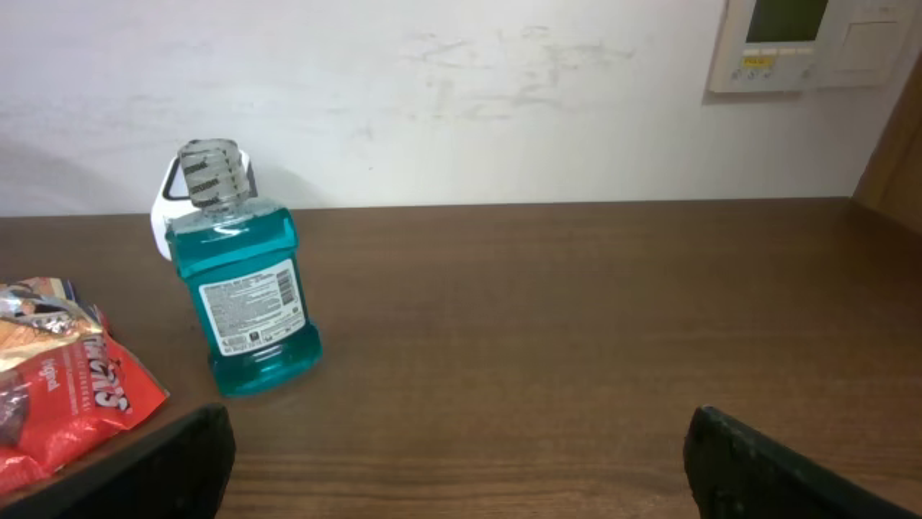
How far must you still advance to be level with the red snack packet @ (81, 391)?
Answer: Approximately 6.3 inches.
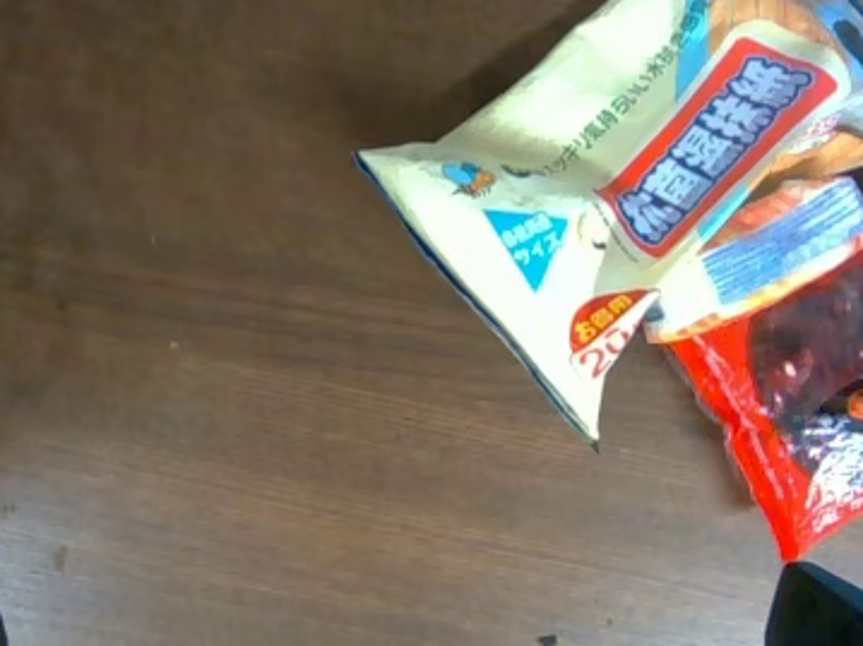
How far must you still advance to be level with the yellow snack bag @ (729, 90)?
Answer: Approximately 8.7 inches.
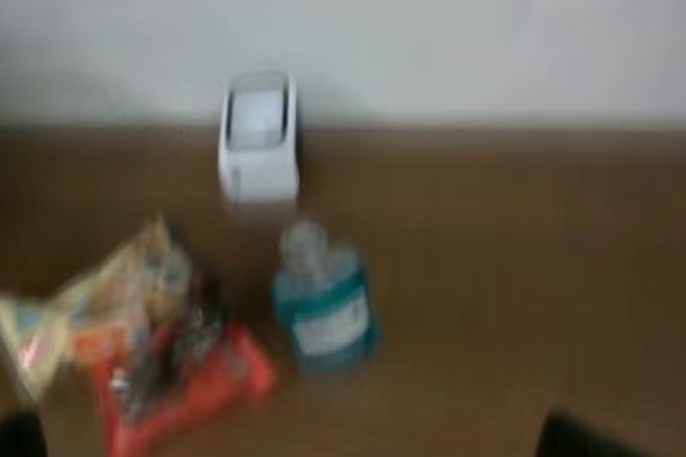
How far must you still advance to be level with the red snack packet @ (235, 374)?
Answer: Approximately 11.6 inches.
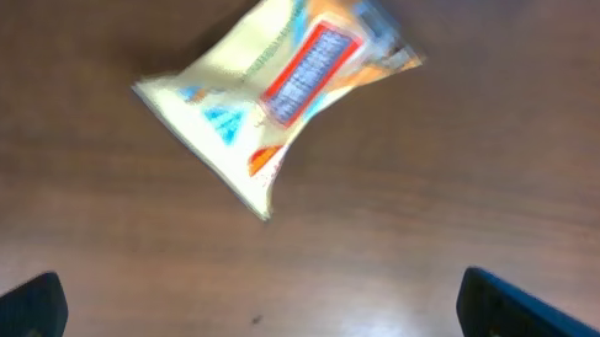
How far must you still advance to be level with the yellow snack bag @ (314, 44)?
Answer: Approximately 9.3 inches.
